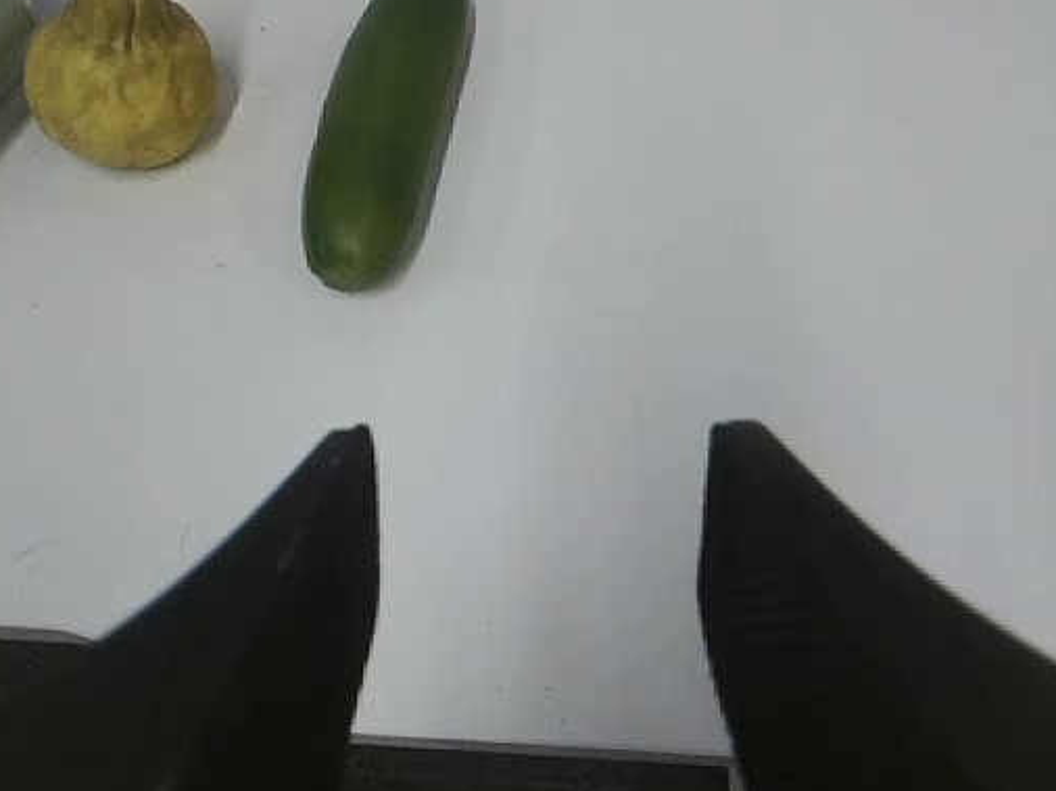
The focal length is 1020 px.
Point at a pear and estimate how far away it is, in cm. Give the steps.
Position in the image: (120, 32)
Edges: (74, 154), (175, 0)
Size in the image = √((175 - 74)² + (154 - 0)²) = 184 px
True size ≈ 7.4 cm
Depth = focal length × true size / size in the image = 1020 × 7.4 / 184 = 41.0 cm
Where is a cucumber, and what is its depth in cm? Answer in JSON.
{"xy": [382, 120], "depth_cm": 40.6}
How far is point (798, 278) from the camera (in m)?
0.415
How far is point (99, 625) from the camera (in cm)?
34.1
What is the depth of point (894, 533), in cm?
35.8
